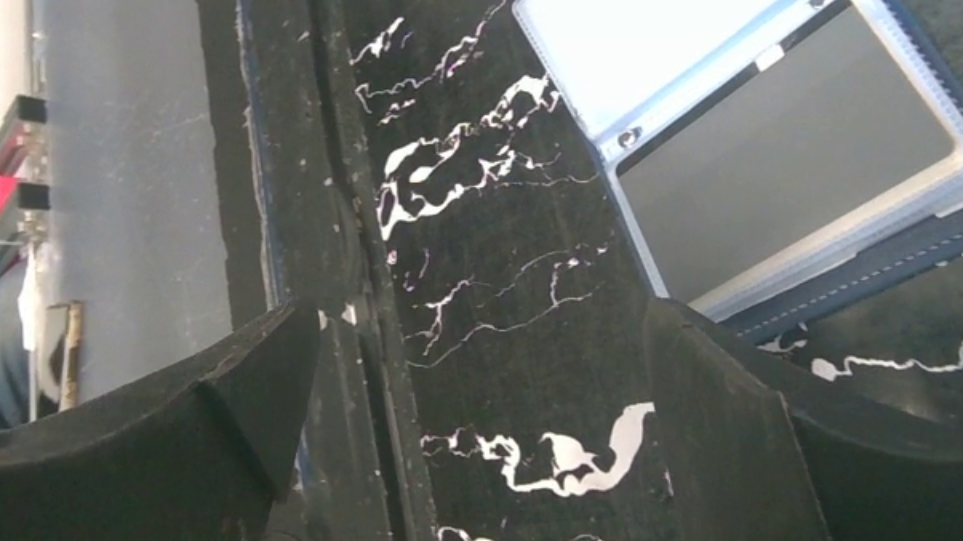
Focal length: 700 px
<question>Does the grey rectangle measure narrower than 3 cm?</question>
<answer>no</answer>
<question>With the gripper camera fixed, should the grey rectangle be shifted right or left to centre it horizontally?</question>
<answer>left</answer>
